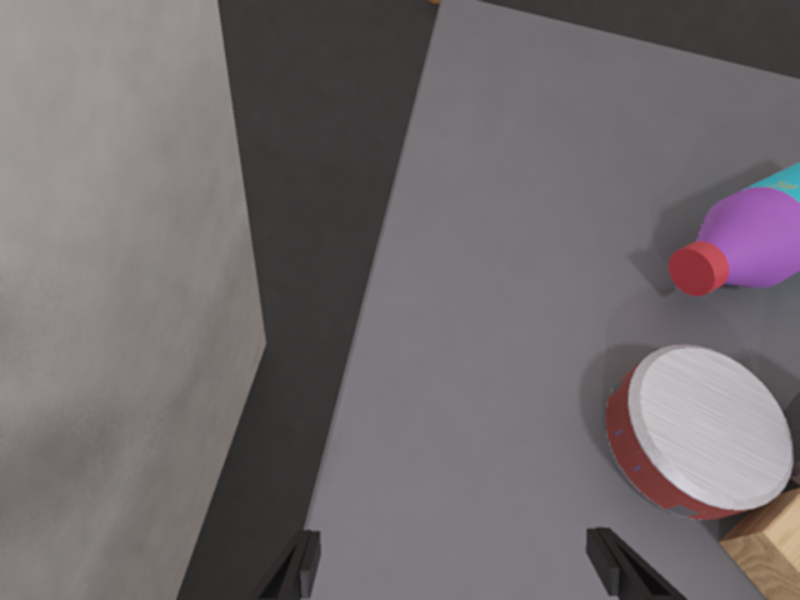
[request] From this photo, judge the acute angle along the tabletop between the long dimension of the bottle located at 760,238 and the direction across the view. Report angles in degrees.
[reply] 31°
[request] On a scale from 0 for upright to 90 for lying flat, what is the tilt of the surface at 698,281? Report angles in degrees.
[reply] 0°
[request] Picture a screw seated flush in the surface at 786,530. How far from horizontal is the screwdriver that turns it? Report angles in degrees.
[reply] 90°
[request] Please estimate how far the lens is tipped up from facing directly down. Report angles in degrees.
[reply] 32°
